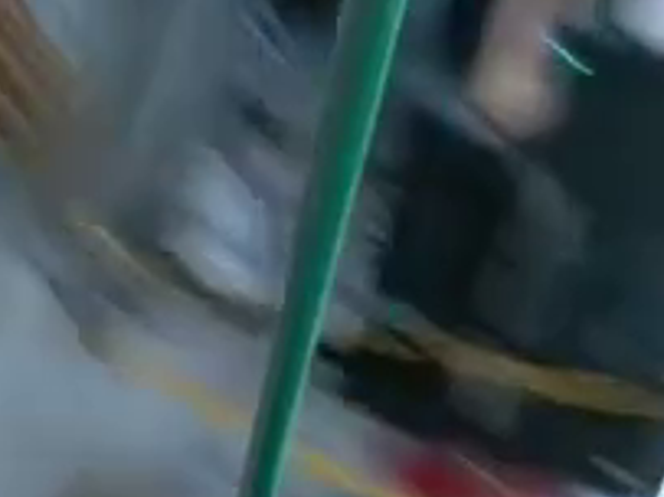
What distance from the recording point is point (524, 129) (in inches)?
102.00

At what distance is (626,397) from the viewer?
254.8 cm

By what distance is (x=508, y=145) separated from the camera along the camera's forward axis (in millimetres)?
2594

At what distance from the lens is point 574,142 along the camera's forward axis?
2.582 meters

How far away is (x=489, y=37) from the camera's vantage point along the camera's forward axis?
2471 mm

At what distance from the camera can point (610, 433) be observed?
8.392 feet
